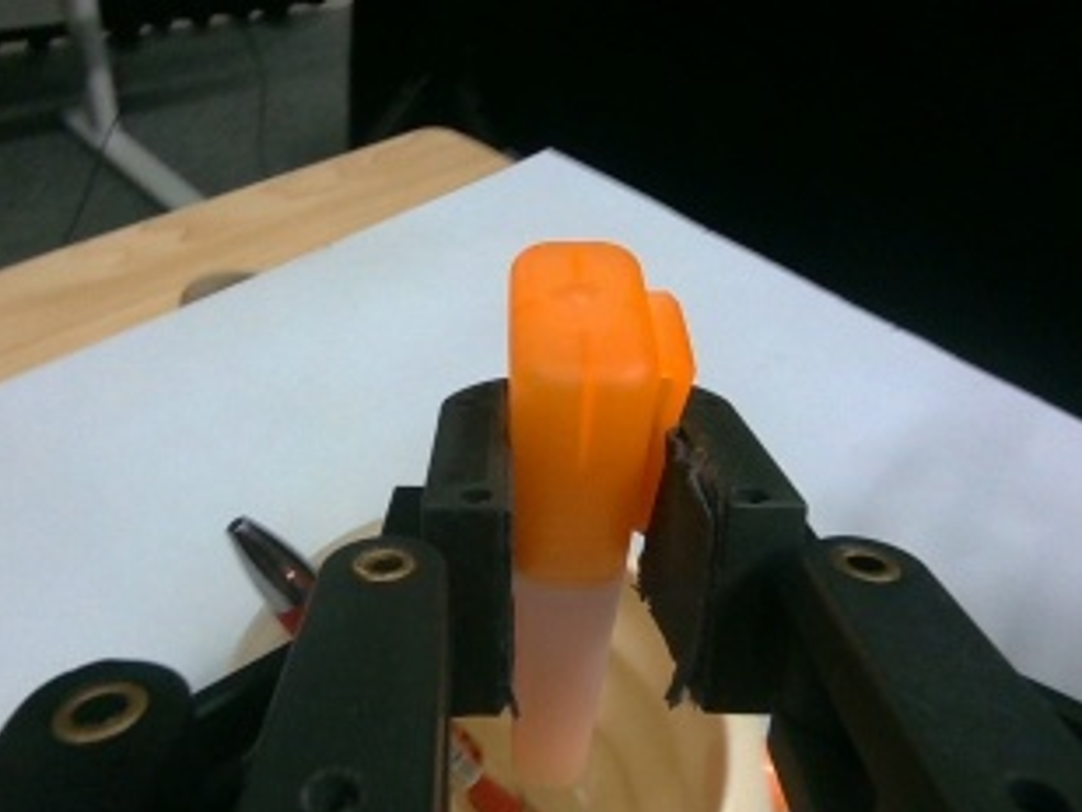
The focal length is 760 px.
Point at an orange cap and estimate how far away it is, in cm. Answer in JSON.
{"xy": [597, 334], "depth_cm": 9.1}
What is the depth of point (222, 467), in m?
0.281
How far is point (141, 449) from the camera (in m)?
0.280
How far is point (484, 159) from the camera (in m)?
0.539
